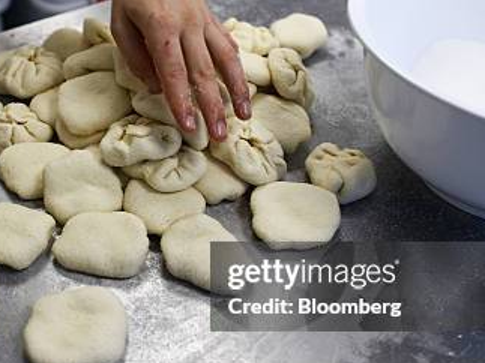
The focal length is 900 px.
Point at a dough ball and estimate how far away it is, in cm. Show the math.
Position in the image: (75, 332)
Edges: (24, 350), (125, 314)
Size in pixels = √((125 − 24)² + (350 − 314)²) = 107 px
Actual size ≈ 7.5 cm
Distance from the camera = focal length × actual size ÷ size in pixels = 900 × 7.5 ÷ 107 = 63.1 cm
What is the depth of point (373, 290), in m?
0.669
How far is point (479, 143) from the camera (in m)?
0.624
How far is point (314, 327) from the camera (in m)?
0.650
